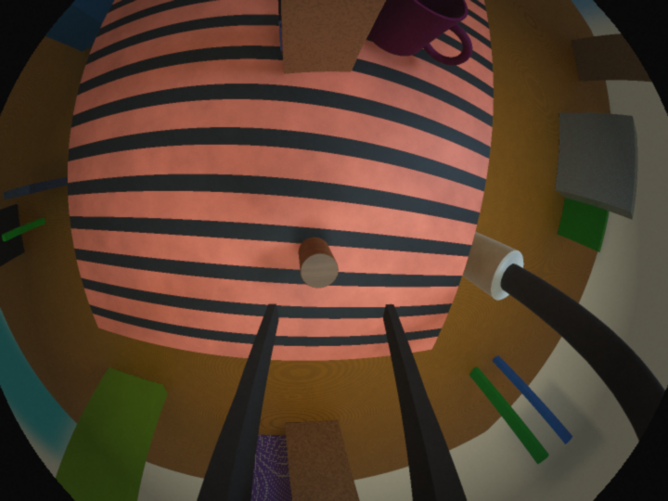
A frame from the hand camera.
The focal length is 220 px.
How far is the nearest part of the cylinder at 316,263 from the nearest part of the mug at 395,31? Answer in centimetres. 22
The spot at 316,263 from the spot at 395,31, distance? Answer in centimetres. 23
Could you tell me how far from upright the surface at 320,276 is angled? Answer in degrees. 90
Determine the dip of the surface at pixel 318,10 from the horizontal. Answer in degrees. 80
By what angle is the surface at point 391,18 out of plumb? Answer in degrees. 0
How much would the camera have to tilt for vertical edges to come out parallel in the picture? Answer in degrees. 68
